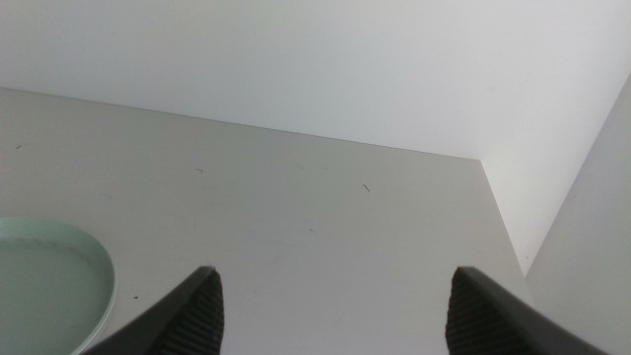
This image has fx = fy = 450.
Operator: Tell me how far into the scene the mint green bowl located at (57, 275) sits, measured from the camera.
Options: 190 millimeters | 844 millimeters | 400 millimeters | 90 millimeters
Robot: 400 millimeters
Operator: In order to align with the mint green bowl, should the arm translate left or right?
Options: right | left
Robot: left
